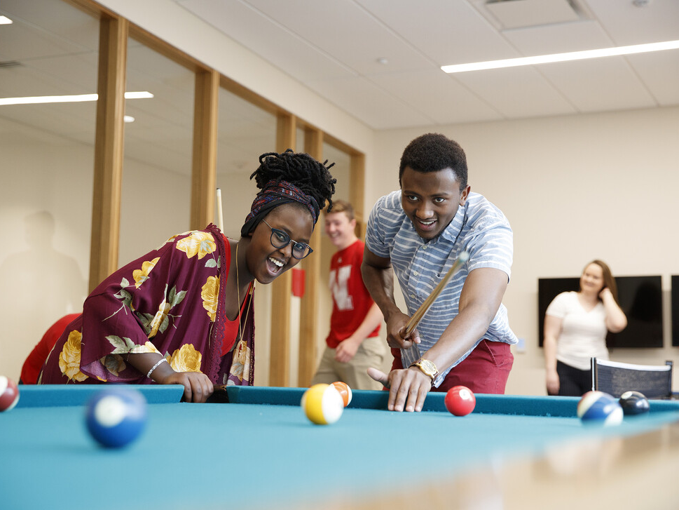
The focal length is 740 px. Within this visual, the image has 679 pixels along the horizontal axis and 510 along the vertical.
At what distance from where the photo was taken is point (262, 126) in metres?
5.75

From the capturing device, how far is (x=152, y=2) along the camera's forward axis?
4.40m

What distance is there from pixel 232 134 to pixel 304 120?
2.66ft

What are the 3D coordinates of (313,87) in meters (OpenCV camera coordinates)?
(-0.21, -1.37, 6.07)

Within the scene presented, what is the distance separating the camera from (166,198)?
15.7 feet

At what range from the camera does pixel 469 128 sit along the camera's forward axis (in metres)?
6.90

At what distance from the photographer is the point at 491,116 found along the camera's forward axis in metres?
6.69

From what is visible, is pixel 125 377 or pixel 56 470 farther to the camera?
pixel 125 377

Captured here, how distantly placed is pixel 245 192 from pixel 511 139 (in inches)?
108

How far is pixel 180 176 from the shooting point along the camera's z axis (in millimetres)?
4911

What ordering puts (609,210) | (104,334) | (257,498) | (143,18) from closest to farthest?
(257,498), (104,334), (143,18), (609,210)

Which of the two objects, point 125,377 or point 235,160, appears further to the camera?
point 235,160

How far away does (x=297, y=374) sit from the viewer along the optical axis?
6.23 meters

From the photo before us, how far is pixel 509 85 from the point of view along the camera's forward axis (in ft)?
19.1

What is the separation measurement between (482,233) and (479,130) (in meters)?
4.81

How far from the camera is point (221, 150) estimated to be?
209 inches

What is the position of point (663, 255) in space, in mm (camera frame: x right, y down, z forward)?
(2677, 6, 6132)

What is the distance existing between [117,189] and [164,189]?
0.67 meters

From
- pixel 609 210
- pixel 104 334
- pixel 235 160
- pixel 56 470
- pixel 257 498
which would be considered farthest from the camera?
pixel 609 210

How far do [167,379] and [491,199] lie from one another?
5.25 meters

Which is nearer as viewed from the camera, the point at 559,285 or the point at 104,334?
the point at 104,334

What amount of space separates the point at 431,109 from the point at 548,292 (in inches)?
74.1

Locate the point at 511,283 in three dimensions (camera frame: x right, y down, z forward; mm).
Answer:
(1532, 255, 6605)
